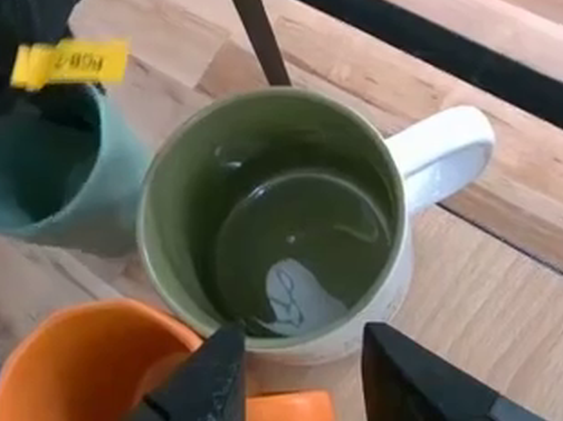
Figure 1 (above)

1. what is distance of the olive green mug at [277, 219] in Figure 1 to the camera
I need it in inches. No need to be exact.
12 inches.
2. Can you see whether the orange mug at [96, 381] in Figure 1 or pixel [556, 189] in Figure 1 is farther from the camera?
Pixel [556, 189] in Figure 1.
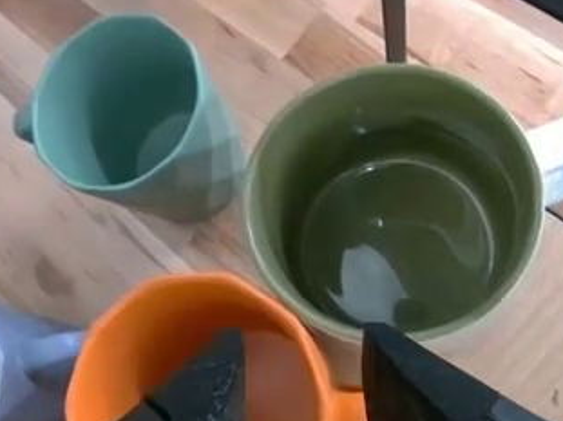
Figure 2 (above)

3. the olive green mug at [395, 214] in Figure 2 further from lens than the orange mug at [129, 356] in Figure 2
Yes.
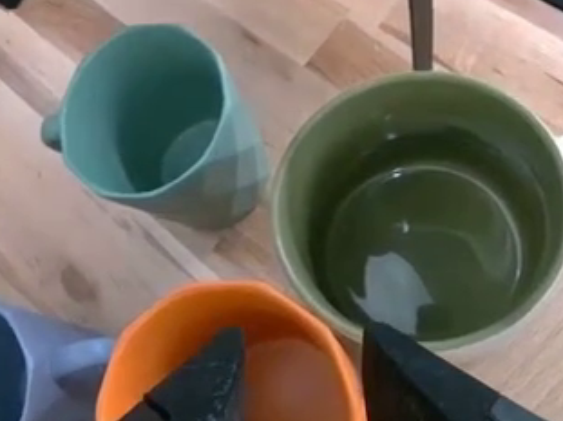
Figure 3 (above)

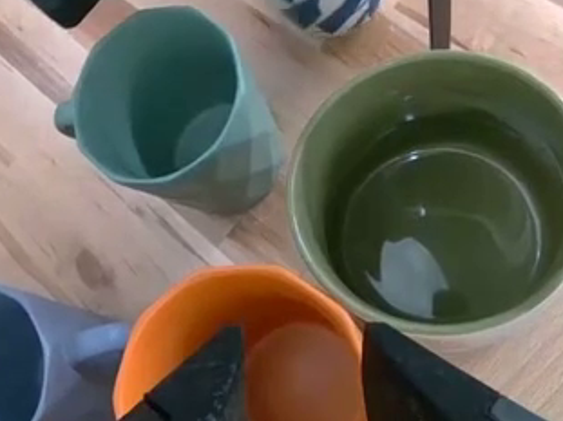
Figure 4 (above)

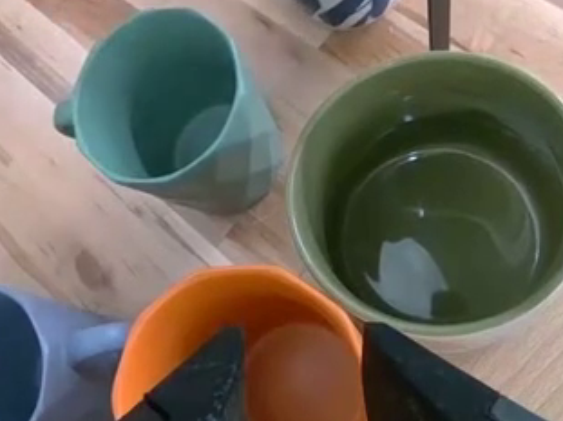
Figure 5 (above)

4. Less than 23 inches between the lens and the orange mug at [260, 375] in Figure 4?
Yes.
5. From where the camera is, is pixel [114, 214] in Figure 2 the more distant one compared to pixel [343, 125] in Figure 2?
Yes.
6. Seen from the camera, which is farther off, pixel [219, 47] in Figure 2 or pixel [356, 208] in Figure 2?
Pixel [219, 47] in Figure 2.
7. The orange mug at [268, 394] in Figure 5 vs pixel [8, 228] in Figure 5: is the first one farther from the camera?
No.
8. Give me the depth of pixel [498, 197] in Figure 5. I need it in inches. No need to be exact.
11 inches.
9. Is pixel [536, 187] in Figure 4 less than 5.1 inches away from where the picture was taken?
No.
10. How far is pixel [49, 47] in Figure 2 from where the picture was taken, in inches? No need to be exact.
16 inches.
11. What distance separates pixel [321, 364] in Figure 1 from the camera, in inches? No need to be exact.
11 inches.
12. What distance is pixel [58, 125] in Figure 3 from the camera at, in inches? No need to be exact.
12 inches.
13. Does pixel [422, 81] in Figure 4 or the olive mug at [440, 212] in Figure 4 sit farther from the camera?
The olive mug at [440, 212] in Figure 4.
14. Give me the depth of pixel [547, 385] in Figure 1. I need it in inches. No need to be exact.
10 inches.
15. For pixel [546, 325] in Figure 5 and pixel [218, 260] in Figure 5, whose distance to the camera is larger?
Pixel [218, 260] in Figure 5.
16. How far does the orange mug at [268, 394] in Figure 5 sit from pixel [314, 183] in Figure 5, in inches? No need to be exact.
4 inches.
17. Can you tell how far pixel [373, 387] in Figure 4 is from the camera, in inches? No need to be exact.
4 inches.
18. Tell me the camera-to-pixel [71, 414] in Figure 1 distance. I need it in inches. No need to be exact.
9 inches.
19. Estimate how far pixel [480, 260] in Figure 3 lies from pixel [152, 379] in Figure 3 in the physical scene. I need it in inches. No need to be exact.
6 inches.
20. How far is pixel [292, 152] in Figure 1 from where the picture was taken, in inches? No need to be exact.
11 inches.
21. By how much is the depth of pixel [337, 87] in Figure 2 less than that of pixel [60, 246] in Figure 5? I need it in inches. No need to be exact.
7 inches.
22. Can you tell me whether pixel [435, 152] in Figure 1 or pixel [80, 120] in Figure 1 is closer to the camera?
Pixel [435, 152] in Figure 1.
